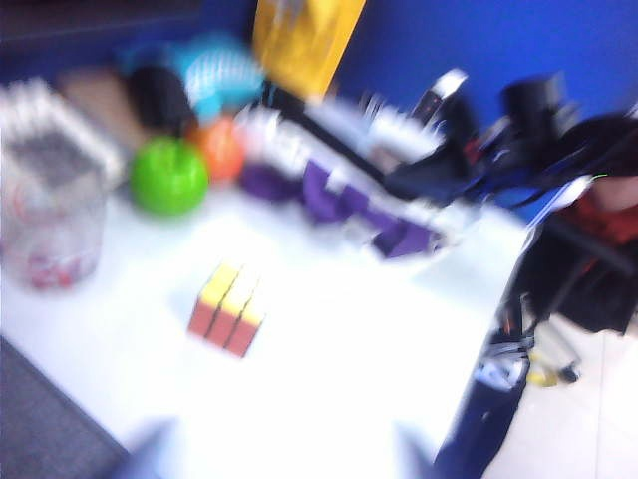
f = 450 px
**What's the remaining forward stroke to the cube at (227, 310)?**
about 9.1 inches

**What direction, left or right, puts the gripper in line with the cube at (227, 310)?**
left

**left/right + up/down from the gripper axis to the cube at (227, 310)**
2.9 inches to the left, then 5.9 inches down

